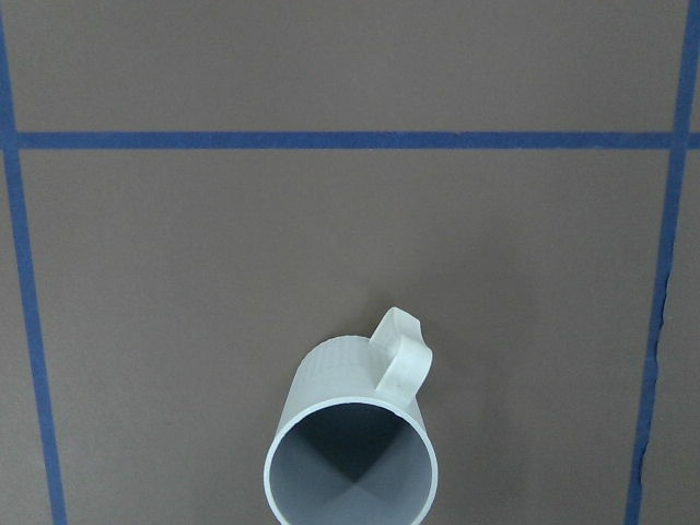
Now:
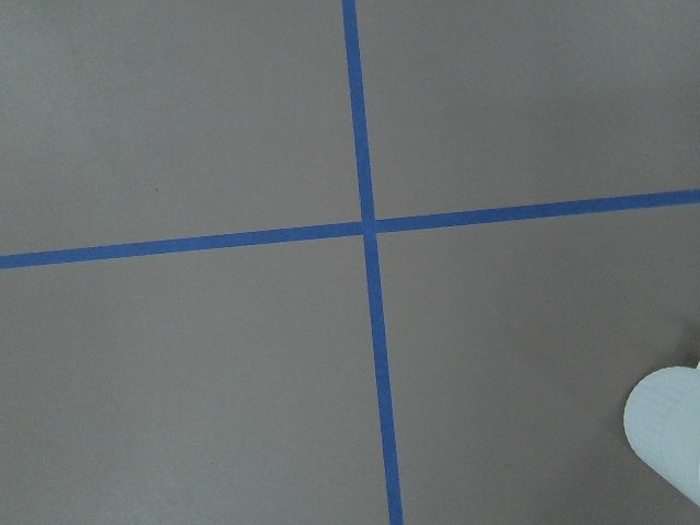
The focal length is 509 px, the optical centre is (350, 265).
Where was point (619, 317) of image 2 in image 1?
[300, 275]
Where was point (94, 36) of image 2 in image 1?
out of view
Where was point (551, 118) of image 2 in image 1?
[236, 20]
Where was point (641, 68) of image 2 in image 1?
out of view
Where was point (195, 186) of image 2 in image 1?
out of view
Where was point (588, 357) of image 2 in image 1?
[262, 316]
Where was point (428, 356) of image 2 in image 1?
[82, 299]
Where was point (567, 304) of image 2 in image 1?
[241, 255]
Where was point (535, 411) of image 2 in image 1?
[200, 369]
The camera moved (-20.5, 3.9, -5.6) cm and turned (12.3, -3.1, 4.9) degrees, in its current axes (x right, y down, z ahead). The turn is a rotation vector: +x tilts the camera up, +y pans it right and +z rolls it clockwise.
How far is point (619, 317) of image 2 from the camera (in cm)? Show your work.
Match in image 1: (300, 275)
Lens distortion: small
With the camera's turn undone = (300, 275) rotated by (-12.3, 3.1, -4.9) degrees = (333, 389)
Disparity in x = 333 - 619 = -286 px
Pixels from centre = 333 - 350 = -17 px
Depth = (focal length * move right - pixels from centre * move ahead) / disparity = (509 * (-20.5) - (-17) * (-5.6)) / (-286) = (-10434.5 - 95.2) / (-286) = -10529.7 / (-286) = 36.8 cm
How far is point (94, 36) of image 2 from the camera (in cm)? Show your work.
Match in image 1: out of view, so can't triangulate
Estimated depth ≈ 39.1 cm
